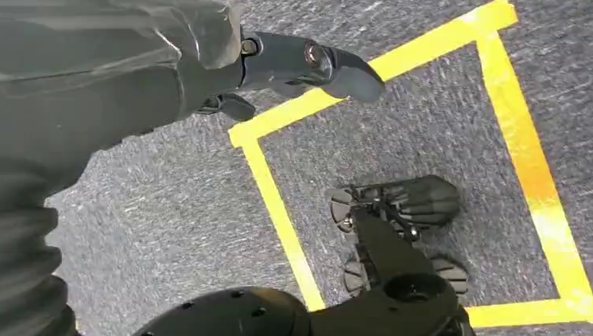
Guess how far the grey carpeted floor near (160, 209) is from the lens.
The camera is 72.4 cm from the grey carpeted floor near (160, 209).
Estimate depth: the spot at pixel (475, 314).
Roughly 48.4 cm from the viewpoint.
